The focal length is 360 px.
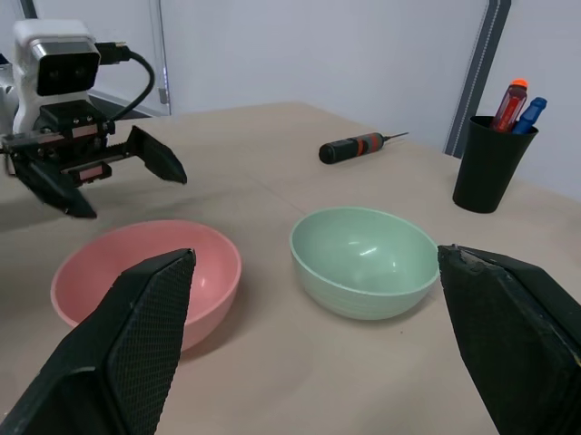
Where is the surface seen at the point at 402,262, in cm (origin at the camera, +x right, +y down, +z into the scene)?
(10.7, 4.2, 32.6)

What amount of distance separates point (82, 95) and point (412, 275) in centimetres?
31.7

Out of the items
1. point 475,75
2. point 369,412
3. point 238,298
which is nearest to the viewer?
point 369,412

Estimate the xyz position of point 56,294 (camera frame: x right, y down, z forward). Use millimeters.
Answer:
(-148, 50, 228)

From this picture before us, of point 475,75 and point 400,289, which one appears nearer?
point 400,289

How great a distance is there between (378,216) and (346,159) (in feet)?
0.860

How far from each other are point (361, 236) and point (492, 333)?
27.7cm

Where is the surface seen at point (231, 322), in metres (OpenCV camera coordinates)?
(-0.043, 0.082, 0.277)

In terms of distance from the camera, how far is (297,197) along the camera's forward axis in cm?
46.5

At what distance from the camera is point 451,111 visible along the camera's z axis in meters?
0.776

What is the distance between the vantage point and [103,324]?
6.3 centimetres

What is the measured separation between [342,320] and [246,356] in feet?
0.274

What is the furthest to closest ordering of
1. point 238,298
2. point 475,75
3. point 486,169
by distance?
point 475,75
point 486,169
point 238,298

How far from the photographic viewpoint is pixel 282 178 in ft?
1.687

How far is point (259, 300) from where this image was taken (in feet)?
0.988

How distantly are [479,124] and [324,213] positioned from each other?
278 millimetres

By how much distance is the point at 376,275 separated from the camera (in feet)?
1.069

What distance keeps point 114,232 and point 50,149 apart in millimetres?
79

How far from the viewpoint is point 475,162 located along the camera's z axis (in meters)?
0.439

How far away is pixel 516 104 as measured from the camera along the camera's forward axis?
39.8 centimetres

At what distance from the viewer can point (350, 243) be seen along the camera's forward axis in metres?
0.347

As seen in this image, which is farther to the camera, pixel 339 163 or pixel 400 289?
pixel 339 163

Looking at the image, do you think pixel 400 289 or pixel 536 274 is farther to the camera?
pixel 400 289
